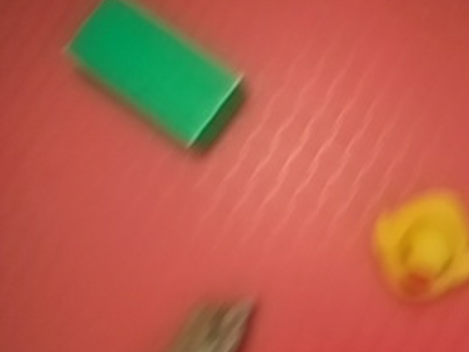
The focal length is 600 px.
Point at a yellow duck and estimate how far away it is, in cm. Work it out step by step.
Pixel: (426, 249)
Opposite edges: (406, 203), (446, 291)
Size in pixels = √((446 − 406)² + (291 − 203)²) = 97 px
Real size ≈ 3.2 cm
Depth = focal length × real size ÷ size in pixels = 600 × 3.2 ÷ 97 = 19.8 cm
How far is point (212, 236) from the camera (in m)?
0.212
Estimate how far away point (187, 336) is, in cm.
20.0
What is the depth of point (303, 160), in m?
0.217
